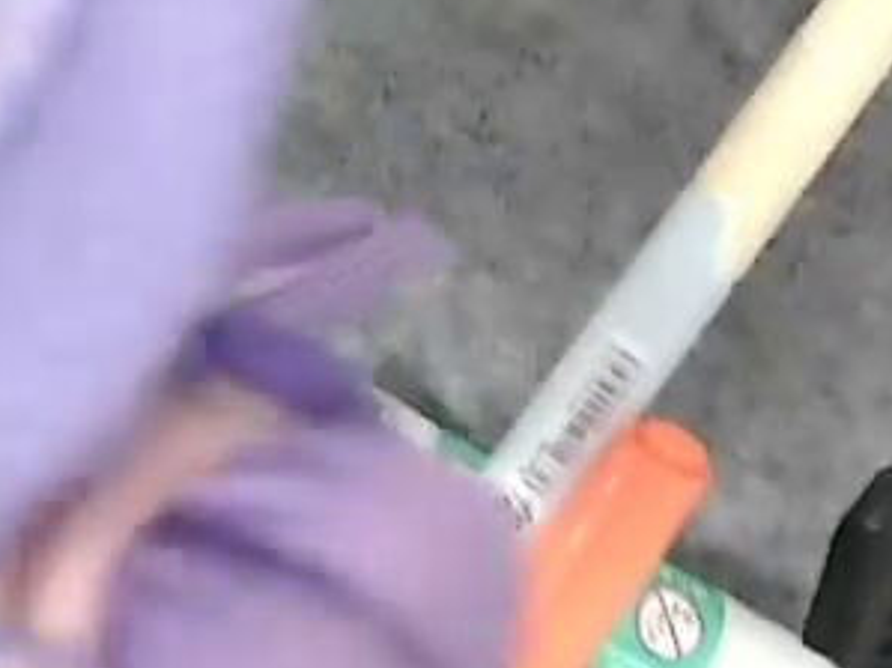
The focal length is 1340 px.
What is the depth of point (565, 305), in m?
0.19
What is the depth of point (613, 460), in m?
0.17
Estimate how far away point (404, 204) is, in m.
0.19
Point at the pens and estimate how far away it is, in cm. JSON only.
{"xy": [815, 90], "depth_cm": 17.5}
